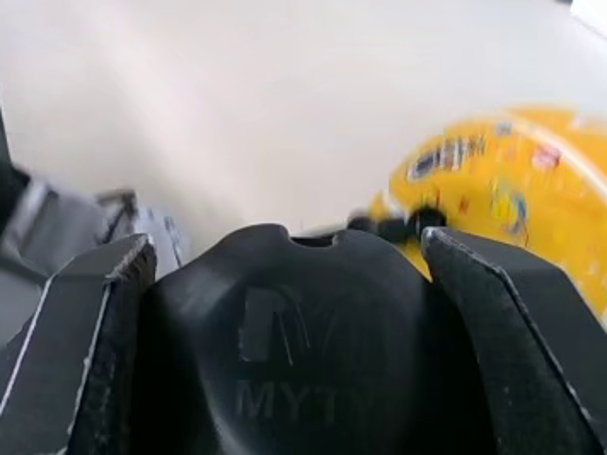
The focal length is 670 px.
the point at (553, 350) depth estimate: 6.8 cm
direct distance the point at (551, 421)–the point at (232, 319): 3.5 cm
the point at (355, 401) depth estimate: 7.6 cm
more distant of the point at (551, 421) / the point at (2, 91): the point at (2, 91)
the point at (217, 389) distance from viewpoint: 7.4 cm
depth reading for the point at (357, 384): 7.7 cm
